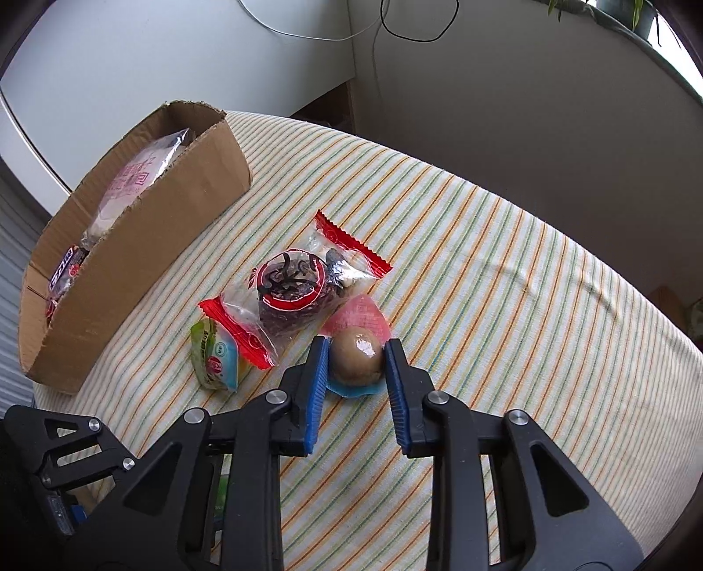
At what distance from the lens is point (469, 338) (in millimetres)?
126

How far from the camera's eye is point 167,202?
0.433 feet

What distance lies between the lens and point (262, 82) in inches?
14.46

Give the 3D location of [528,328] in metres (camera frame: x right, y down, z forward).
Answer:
(0.095, 0.028, 0.123)

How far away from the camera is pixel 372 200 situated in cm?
17.1

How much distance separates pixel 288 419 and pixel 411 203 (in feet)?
0.469

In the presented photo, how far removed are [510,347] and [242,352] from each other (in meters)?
0.131

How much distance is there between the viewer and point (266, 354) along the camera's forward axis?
11.2 centimetres

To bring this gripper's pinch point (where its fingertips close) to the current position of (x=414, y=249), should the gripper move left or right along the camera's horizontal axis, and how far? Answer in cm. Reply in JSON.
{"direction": "right", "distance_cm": 3.4}

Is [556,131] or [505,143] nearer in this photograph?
[556,131]

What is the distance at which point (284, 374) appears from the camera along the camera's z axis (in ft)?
0.306

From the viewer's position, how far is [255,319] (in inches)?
4.65

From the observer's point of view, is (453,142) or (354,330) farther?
(453,142)

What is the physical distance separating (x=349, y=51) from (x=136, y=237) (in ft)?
1.992

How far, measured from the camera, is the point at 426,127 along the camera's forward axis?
1.747ft

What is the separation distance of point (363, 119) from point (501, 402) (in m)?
0.712

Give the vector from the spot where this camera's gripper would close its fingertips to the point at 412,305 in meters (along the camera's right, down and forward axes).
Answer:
(0.030, -0.022, 0.008)

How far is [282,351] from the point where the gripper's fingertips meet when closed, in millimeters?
36

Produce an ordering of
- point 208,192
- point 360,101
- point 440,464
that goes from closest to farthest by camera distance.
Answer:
point 440,464
point 208,192
point 360,101

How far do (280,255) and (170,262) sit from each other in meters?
0.102

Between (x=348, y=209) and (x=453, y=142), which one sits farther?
(x=453, y=142)

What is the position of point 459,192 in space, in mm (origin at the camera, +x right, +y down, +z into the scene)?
(73, -58, 168)

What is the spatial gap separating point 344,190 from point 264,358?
0.392 feet

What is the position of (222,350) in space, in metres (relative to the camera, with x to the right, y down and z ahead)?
(-0.061, 0.034, 0.113)

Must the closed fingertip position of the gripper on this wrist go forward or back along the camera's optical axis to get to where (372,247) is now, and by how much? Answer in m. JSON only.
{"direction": "forward", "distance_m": 0.025}

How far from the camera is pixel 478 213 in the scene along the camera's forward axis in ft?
0.522

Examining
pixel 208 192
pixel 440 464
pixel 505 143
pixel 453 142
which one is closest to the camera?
pixel 440 464
